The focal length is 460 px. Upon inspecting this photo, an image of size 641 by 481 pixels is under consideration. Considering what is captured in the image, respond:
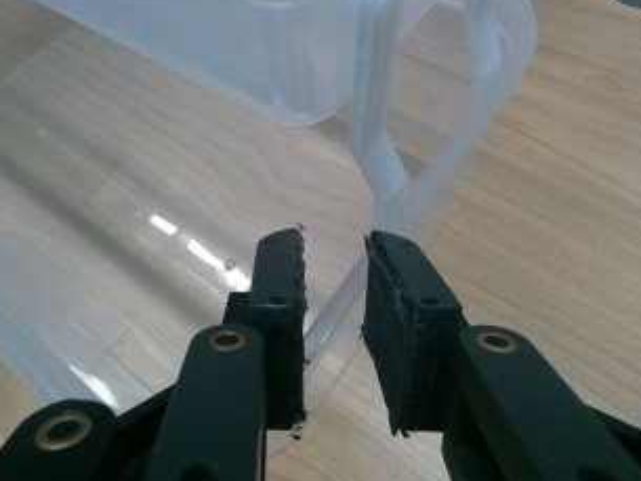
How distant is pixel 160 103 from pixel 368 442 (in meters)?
0.23

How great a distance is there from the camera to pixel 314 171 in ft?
0.83

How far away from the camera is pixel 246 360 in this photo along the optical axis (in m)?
0.07

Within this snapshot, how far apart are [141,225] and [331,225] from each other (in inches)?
4.00

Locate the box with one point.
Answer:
(387, 183)

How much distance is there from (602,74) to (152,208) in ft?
0.89

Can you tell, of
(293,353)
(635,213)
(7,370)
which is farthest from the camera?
(635,213)

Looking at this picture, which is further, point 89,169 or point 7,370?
point 89,169

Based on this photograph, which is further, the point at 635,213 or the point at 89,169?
the point at 89,169

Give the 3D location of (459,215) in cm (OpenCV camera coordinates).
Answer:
(6.9, -1.3, 23.4)

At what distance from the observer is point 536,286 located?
0.701 ft

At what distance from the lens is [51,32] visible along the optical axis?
0.33 meters

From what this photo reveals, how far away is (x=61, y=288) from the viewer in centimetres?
22.4

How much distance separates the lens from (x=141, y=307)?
217 mm

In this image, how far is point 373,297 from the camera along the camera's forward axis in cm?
9.8

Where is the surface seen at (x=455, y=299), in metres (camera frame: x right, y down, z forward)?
(0.023, 0.010, 0.079)

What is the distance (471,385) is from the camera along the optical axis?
66 millimetres

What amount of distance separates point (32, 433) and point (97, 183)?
0.755 ft
